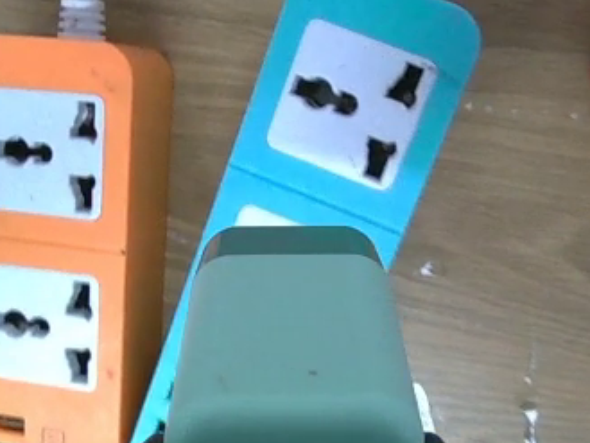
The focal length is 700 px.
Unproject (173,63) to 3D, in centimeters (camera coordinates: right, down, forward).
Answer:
(-3.7, -4.7, 21.1)

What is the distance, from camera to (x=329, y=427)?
2.62 inches

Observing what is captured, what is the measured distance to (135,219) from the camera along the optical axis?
7.67 inches

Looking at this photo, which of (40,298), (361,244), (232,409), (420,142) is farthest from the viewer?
(40,298)

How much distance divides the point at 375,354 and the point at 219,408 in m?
0.017

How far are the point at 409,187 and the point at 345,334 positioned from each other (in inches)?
4.03

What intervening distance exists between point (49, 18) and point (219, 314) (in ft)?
0.548

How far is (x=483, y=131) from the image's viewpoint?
198 millimetres

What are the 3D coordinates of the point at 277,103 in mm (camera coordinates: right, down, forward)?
(-4, -30, 176)

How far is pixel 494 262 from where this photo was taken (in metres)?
0.203

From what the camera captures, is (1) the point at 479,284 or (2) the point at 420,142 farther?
(1) the point at 479,284

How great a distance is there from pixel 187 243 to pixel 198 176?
0.021m

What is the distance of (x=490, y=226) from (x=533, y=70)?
4.5 centimetres

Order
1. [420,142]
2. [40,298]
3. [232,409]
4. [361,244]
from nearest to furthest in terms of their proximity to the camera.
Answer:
1. [232,409]
2. [361,244]
3. [420,142]
4. [40,298]

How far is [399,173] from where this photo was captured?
17.4 cm

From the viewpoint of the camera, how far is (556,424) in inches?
8.19

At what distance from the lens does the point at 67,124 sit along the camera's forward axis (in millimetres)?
187

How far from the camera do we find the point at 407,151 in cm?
17.3

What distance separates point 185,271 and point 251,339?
148mm

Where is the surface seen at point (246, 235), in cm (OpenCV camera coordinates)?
(-0.7, 0.2, 10.0)

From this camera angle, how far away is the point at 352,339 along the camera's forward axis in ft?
0.247

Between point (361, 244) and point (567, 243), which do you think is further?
point (567, 243)

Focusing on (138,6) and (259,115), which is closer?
(259,115)
